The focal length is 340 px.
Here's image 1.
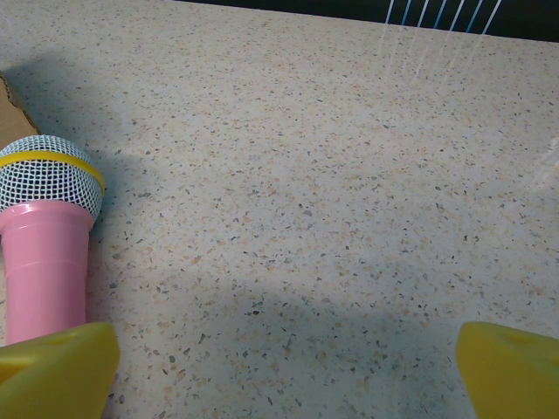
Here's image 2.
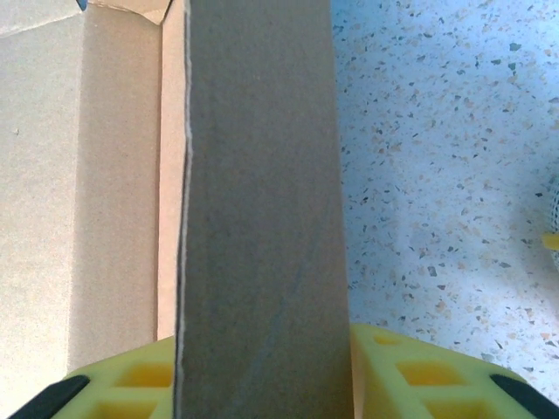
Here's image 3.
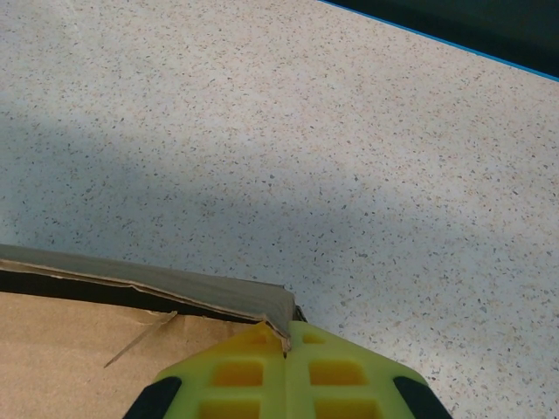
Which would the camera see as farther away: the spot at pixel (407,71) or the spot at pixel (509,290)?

spot at pixel (407,71)

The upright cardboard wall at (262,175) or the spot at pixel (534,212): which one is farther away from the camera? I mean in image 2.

spot at pixel (534,212)

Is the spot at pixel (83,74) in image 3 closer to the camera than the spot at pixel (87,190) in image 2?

No

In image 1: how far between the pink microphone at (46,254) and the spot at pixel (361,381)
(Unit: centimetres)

14.9

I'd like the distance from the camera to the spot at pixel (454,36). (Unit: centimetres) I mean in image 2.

16.0

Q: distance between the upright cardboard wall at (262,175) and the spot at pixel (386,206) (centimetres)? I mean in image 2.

11.0

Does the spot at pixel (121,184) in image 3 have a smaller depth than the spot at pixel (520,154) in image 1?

No

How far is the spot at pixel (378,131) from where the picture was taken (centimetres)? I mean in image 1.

25.9

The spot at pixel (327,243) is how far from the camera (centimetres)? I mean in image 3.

29.2

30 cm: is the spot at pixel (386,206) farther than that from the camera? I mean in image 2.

No

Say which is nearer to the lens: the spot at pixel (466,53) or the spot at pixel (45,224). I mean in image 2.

spot at pixel (466,53)

